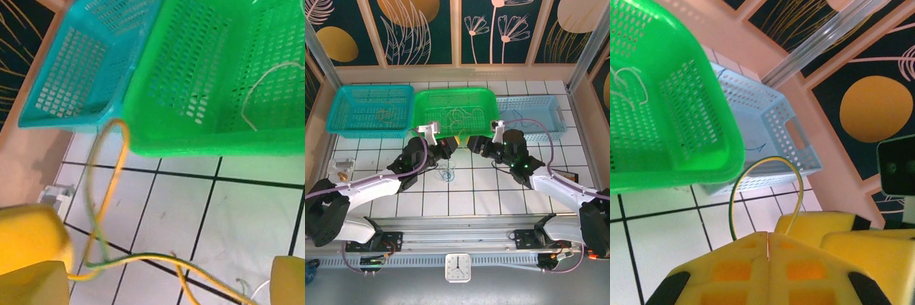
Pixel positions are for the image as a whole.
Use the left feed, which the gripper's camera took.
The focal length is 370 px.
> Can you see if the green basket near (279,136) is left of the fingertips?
no
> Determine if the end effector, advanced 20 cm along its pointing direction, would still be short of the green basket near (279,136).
no
